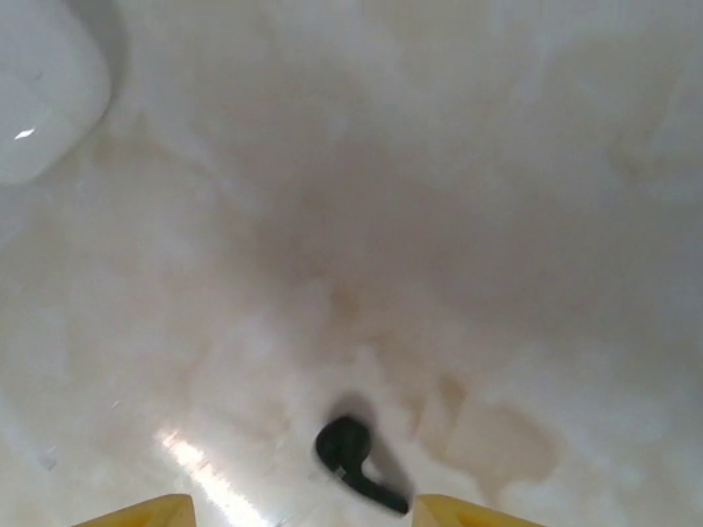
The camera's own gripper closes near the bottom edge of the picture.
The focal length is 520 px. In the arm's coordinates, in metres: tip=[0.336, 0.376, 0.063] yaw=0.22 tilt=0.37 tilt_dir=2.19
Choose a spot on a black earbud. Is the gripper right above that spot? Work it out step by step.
Black earbud: pixel (344, 442)
Going straight down, the gripper lands at: (330, 432)
Error right in the image ≈ 0.003 m
Error up in the image ≈ -0.003 m
Image right, in the arm's axes = (cos(yaw), sin(yaw)) = (cos(0.22), sin(0.22)) = (0.976, 0.218)
Image up, in the arm's axes = (-sin(yaw), cos(yaw)) = (-0.218, 0.976)
Move = error right * image right + error up * image up = 0.003 * (0.976, 0.218) + (-0.003) * (-0.218, 0.976) = (0.004, -0.002) m
Goal = tip + move = (0.336, 0.376) + (0.004, -0.002) = (0.340, 0.374) m
Distance to move = sqrt(0.004^2 + (-0.002)^2) = 0.004 m
Lined up (within 0.02 m)? 0.004 < 0.02, so yes
